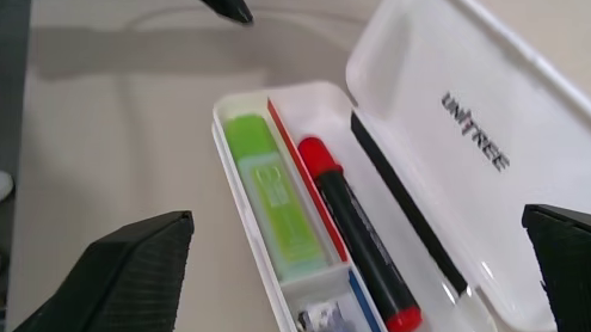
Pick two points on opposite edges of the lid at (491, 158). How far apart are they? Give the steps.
True span ≈ 9.8 cm
Edge pixels: (432, 225), (565, 77)
Apparent span = √((565 - 432)² + (225 - 77)²) = 199 px
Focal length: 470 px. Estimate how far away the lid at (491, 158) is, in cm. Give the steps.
Depth = focal length × true span / apparent span = 470 × 9.8 / 199 = 23.1 cm
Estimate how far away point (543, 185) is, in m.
0.202
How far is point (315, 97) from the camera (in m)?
0.320
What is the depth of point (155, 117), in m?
0.301
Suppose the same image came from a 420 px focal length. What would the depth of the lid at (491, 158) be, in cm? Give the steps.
Depth = focal length × true span / apparent span = 420 × 9.8 / 199 = 20.7 cm
